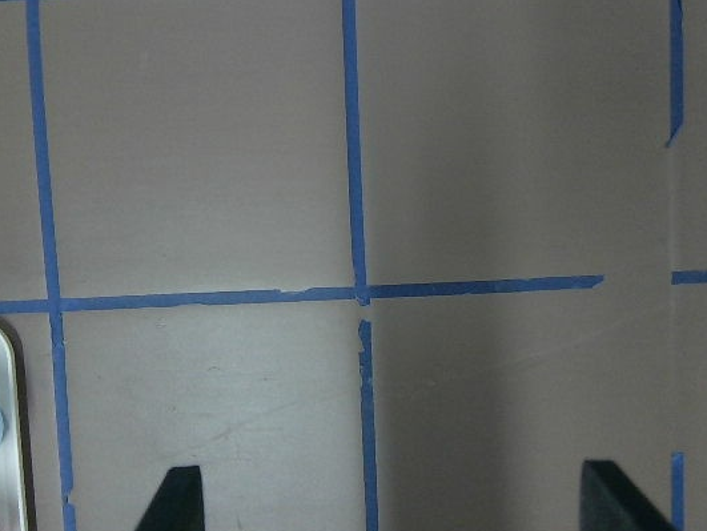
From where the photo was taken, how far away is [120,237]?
1.554 ft

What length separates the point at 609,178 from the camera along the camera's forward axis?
1.549 ft

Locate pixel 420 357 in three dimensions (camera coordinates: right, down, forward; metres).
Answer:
(0.052, 0.071, 0.482)

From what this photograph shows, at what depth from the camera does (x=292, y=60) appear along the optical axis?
464 mm

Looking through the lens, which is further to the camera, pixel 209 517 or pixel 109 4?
pixel 209 517

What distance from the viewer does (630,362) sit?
483 mm

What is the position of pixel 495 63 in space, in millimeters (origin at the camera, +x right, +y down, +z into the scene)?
(107, -152, 465)

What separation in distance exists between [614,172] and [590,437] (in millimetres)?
206

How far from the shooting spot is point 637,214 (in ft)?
1.556

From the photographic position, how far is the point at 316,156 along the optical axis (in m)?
0.470

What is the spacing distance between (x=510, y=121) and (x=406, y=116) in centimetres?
7.9

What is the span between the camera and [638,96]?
46.7 cm

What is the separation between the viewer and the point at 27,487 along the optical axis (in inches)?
19.20

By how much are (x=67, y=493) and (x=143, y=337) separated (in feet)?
0.462

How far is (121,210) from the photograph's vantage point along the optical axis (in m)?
0.472

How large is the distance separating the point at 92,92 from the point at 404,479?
1.262ft

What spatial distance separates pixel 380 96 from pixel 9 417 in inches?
14.94

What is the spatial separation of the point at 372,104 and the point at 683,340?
0.301 meters

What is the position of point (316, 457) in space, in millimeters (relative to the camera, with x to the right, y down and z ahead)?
(-29, 151, 488)
